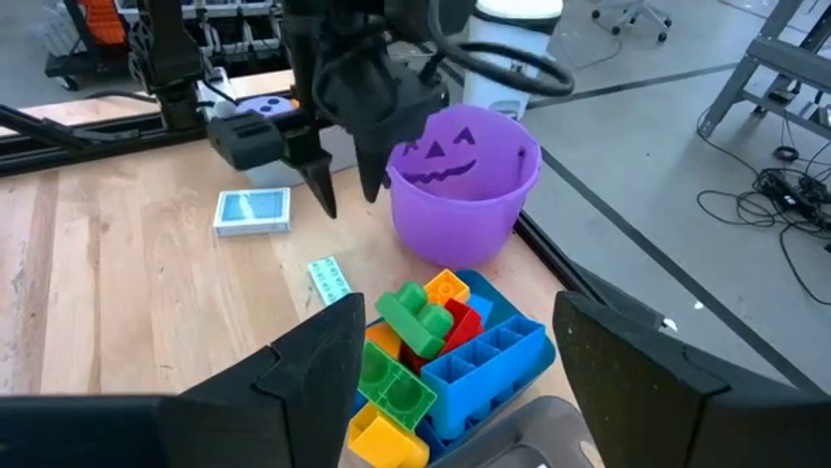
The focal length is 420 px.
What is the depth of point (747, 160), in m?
2.411
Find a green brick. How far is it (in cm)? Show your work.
Location: (391, 388)
Edge pixels: (375, 403), (404, 367)
Size in pixels = √((404 - 375)² + (403 - 367)²) = 46 px
Real size ≈ 3.2 cm
Depth = focal length · real size / size in pixels = 420 · 3.2 / 46 = 29.2 cm
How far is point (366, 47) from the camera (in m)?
0.268
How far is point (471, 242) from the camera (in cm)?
46.7
